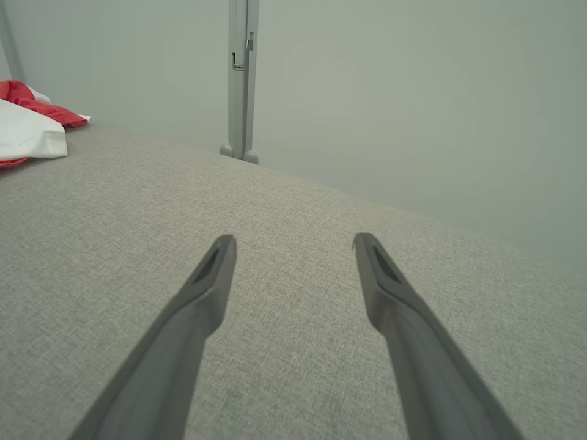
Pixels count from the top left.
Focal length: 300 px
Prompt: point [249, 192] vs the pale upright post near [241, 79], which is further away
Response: the pale upright post near [241, 79]

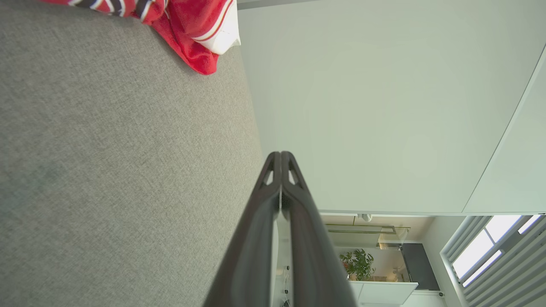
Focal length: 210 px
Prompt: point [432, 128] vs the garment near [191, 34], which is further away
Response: point [432, 128]

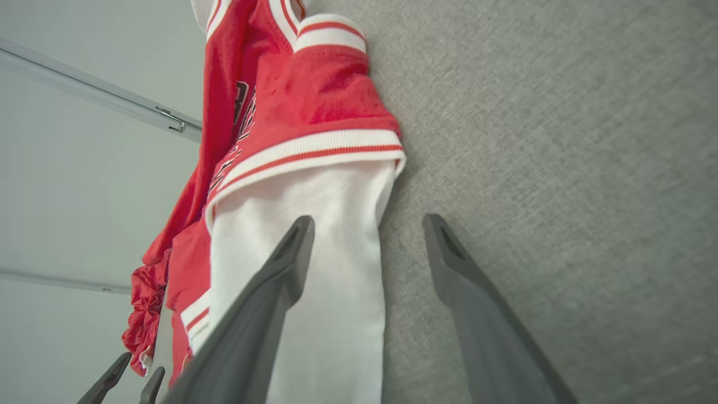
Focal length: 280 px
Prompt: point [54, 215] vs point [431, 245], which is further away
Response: point [54, 215]

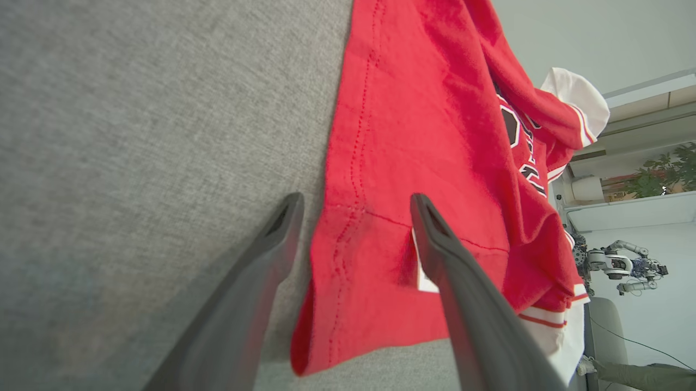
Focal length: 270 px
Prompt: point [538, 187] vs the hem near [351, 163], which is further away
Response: point [538, 187]

